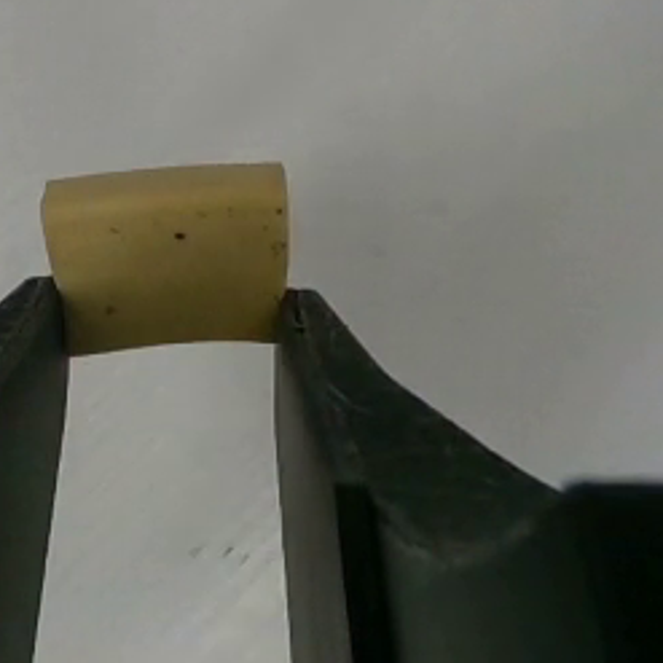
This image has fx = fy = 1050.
> the tan eraser near (167,256) how wide
3.1 centimetres, roughly.
